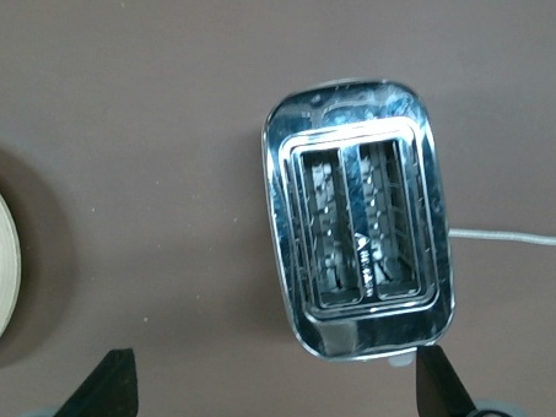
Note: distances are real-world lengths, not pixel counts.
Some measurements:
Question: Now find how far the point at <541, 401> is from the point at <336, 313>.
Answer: Looks like 366 mm.

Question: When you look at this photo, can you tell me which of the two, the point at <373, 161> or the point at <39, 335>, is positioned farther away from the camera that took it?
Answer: The point at <39, 335> is further away.

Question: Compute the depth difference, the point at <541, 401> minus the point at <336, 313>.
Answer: The point at <541, 401> is 168 mm farther back.

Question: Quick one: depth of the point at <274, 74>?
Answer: The camera is 590 mm from the point at <274, 74>.

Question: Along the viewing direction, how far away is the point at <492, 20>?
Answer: Depth: 563 mm.

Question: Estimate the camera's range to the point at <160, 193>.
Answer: Somewhere near 615 mm.

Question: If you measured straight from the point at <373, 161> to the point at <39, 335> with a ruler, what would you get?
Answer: Approximately 489 mm.

